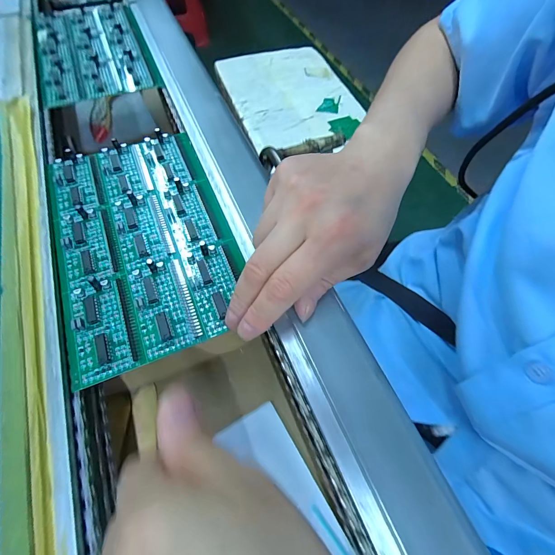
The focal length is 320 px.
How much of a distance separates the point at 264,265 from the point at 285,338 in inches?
2.15

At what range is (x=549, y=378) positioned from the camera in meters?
0.176

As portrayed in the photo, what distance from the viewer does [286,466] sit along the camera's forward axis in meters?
0.229

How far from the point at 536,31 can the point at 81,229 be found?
1.058 feet

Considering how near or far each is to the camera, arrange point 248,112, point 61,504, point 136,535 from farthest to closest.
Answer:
point 248,112 > point 61,504 > point 136,535

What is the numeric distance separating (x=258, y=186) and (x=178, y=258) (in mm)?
86

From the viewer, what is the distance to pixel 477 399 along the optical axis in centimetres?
20.3

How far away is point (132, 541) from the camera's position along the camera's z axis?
0.320 ft

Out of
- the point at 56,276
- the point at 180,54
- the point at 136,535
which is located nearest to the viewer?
the point at 136,535

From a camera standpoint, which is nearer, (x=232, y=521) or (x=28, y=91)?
(x=232, y=521)

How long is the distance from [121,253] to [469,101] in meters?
0.301

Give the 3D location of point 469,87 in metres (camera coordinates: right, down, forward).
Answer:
(0.154, -0.152, 0.253)

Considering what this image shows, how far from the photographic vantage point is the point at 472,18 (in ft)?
0.773

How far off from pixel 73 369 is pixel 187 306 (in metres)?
0.075

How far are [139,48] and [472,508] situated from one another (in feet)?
1.911

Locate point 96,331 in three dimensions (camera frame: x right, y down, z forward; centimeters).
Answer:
(-11.5, 3.5, 20.2)

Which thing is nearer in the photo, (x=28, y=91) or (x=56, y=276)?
(x=56, y=276)

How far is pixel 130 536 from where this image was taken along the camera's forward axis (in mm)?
99

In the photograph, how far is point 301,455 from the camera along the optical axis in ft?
0.776

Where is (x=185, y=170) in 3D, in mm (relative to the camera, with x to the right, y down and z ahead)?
(-82, -95, 279)

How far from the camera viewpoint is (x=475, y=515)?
27.1cm

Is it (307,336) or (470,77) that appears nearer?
(307,336)

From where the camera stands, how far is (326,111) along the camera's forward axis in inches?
29.30
